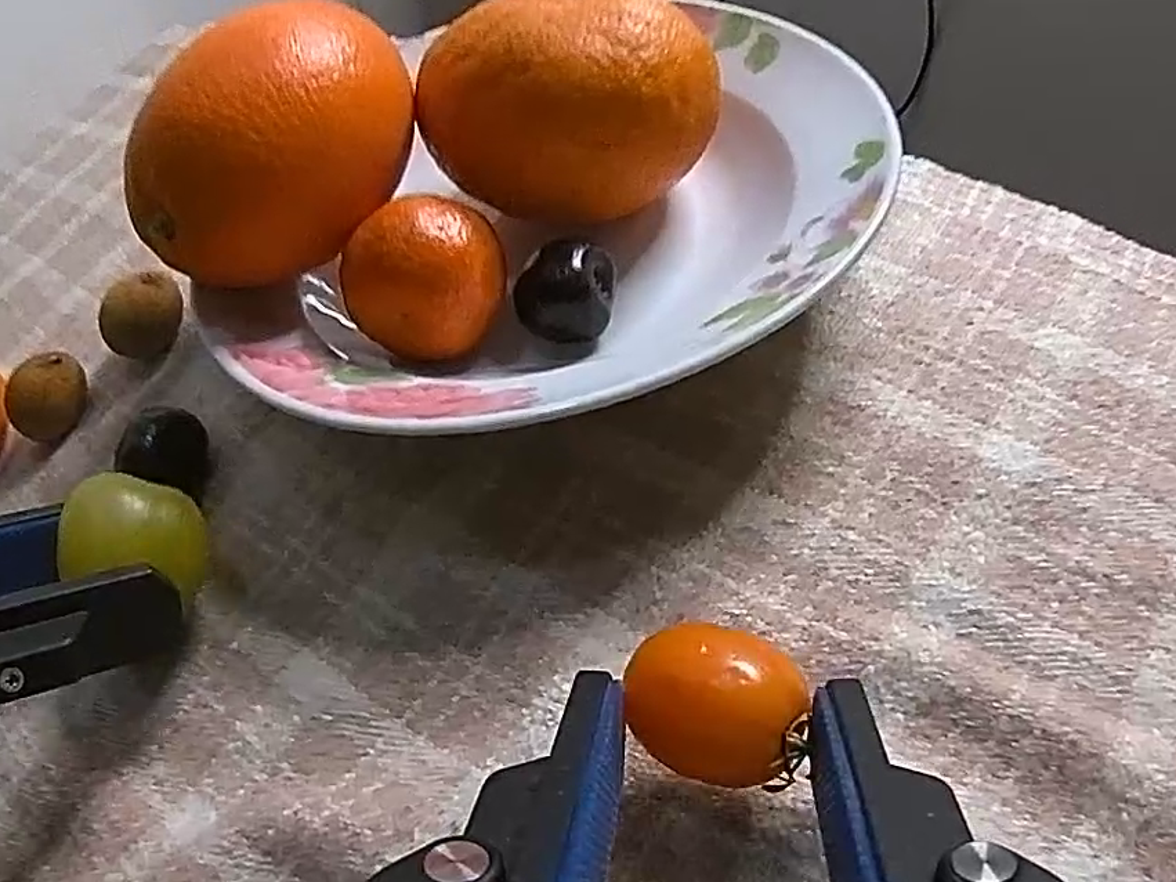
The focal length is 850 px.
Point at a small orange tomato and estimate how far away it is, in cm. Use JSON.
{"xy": [722, 700], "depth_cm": 11.9}
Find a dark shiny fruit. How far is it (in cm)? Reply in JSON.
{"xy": [565, 292], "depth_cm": 17.7}
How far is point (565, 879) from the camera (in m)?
0.077
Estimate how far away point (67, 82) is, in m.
0.343
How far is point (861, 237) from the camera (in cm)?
16.0
